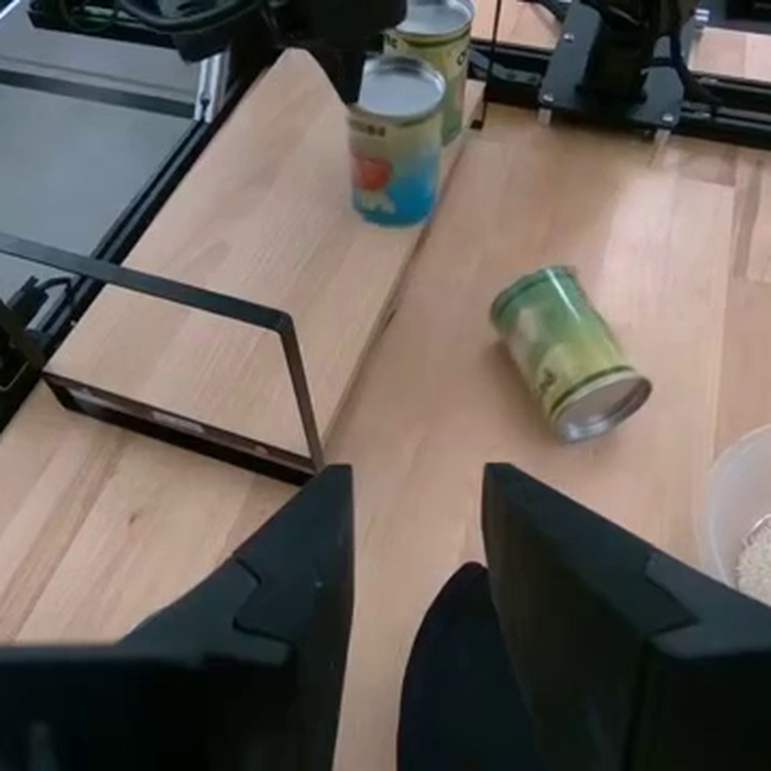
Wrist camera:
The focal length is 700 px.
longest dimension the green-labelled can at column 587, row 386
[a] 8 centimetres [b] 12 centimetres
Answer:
[b] 12 centimetres
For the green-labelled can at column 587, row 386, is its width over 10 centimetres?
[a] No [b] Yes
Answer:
[a] No
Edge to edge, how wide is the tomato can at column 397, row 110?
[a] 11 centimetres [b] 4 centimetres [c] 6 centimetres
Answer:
[c] 6 centimetres
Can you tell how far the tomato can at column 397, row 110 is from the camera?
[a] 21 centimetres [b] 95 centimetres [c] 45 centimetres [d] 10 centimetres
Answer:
[c] 45 centimetres
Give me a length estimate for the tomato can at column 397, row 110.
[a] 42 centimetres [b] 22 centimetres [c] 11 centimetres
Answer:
[c] 11 centimetres
